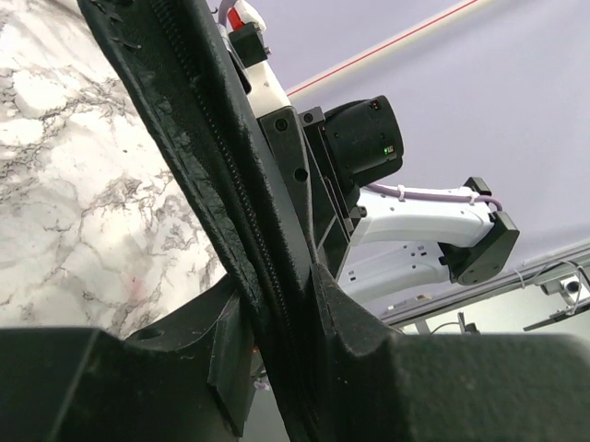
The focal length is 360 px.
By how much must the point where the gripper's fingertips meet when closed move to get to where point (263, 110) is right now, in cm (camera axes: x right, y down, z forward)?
(-1.5, -8.9, 7.1)

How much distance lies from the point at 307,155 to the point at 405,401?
204mm

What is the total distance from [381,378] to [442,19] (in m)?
0.648

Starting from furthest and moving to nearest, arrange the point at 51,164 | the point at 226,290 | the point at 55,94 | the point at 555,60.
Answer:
the point at 555,60, the point at 55,94, the point at 51,164, the point at 226,290

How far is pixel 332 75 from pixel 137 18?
1.832ft

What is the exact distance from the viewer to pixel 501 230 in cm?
40.6

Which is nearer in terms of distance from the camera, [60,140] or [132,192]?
[60,140]

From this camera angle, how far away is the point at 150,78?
8.3 centimetres

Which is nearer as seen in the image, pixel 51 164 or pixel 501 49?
pixel 51 164

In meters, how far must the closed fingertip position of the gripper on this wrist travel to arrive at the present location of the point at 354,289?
0.371

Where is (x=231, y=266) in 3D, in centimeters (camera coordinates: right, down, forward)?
(-1.8, 1.1, 9.9)

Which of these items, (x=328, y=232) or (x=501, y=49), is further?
(x=501, y=49)

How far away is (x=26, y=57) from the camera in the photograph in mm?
387

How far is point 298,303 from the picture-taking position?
10.8cm

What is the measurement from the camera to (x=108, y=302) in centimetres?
36.5

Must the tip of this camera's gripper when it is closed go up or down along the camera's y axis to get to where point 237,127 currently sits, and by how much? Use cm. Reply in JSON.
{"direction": "up", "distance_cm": 4.3}

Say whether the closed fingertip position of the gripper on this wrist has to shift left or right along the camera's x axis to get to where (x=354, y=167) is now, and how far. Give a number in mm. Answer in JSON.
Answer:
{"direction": "right", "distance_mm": 50}

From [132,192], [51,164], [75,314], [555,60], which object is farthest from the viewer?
[555,60]

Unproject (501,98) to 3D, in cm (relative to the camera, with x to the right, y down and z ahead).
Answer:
(40.2, -25.0, 70.6)

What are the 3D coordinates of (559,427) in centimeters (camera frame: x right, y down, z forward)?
(2.1, 1.6, 2.9)

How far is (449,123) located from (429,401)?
795mm

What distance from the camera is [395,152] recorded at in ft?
0.949

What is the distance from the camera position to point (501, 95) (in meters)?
0.704

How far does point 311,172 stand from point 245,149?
14.1cm

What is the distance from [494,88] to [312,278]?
75.2cm

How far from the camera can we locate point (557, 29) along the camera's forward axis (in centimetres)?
65.5

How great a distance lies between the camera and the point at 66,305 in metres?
0.319
